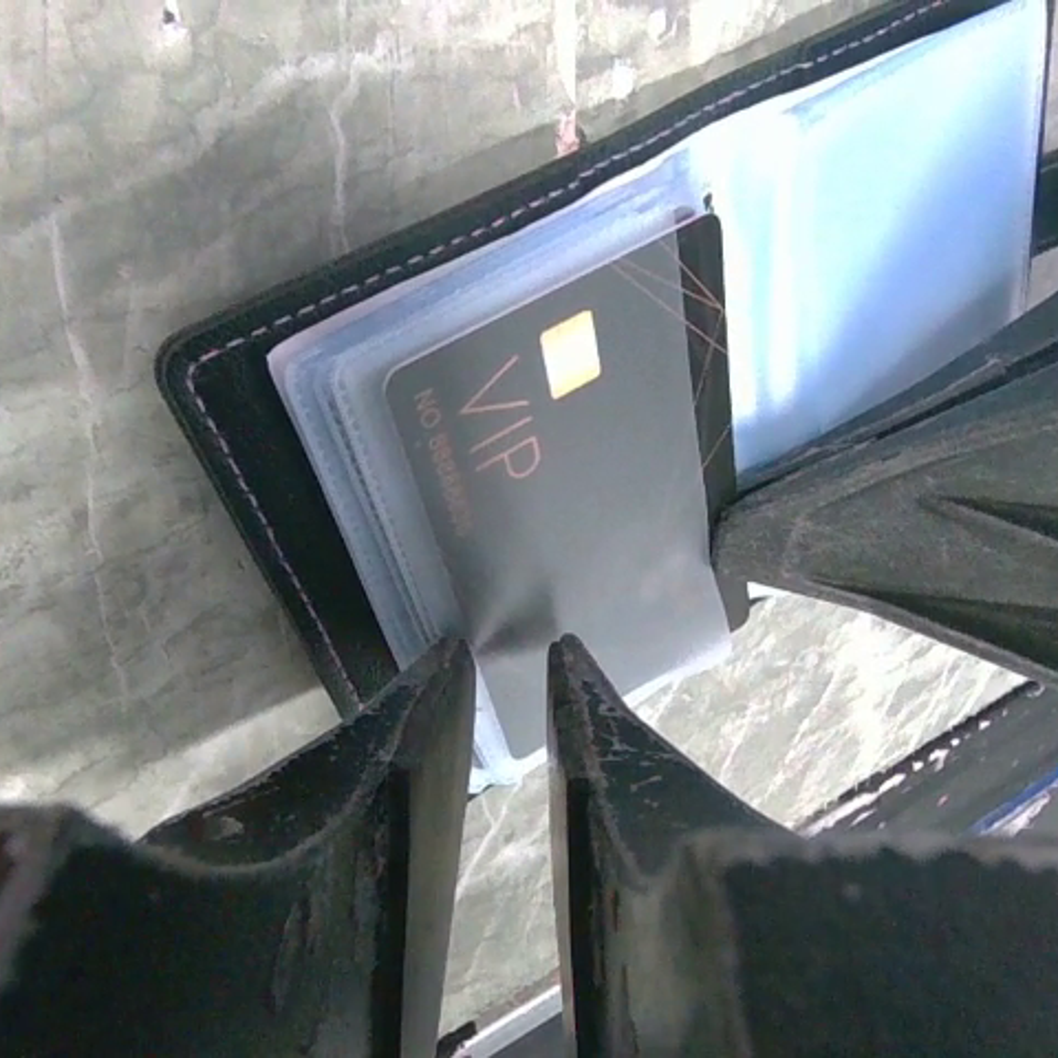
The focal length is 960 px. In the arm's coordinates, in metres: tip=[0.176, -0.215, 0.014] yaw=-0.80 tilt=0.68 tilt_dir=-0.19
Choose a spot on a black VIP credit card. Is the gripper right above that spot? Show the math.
Black VIP credit card: at (567, 408)
Going straight down, the gripper lands at: (499, 642)
Offset right in the image ≈ 0.011 m
Offset up in the image ≈ 0.037 m
Image right, in the arm's axes = (cos(yaw), sin(yaw)) = (cos(-0.80), sin(-0.80)) = (0.697, -0.717)
Image up, in the arm's axes = (-sin(yaw), cos(yaw)) = (0.717, 0.697)
Move = offset right * image right + offset up * image up = 0.011 * (0.697, -0.717) + 0.037 * (0.717, 0.697) = (0.034, 0.018) m
New position = tip + move = (0.176, -0.215) + (0.034, 0.018) = (0.210, -0.197) m
Distance to move = sqrt(0.034^2 + 0.018^2) = 0.038 m
Lined up (within 0.02 m)? 0.038 >= 0.02, so no
